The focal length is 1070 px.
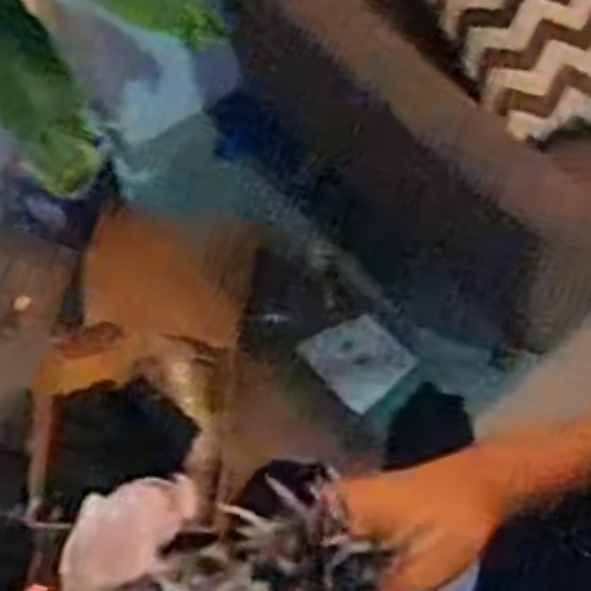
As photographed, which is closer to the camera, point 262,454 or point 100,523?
point 100,523

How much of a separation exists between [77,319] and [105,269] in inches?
4.42

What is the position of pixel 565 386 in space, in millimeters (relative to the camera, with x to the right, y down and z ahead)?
(478, 160, 1900)

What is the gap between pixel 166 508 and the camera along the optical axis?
4.778 feet

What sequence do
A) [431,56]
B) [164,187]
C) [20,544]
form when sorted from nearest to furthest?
[431,56] < [20,544] < [164,187]

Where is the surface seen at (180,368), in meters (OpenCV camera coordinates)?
(-0.175, 0.110, 1.634)

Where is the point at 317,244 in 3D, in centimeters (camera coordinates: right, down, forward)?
(3.7, -8.6, 181.1)

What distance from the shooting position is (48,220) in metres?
1.847

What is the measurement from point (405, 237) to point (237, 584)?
1340mm

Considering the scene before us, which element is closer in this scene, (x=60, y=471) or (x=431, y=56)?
(x=431, y=56)

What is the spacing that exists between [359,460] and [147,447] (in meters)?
0.357

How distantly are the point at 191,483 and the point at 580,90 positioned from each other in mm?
742

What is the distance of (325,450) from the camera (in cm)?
171.4

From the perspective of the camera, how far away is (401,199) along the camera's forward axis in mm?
1715

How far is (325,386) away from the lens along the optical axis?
174.7cm

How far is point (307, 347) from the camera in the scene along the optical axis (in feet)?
5.831

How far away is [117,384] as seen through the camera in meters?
1.633

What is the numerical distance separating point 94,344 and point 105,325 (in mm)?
33

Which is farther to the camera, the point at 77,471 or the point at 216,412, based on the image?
the point at 216,412

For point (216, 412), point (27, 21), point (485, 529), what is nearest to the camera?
point (485, 529)

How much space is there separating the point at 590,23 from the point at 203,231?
747 millimetres

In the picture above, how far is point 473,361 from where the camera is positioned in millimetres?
1773

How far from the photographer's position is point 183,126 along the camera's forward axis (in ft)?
6.433
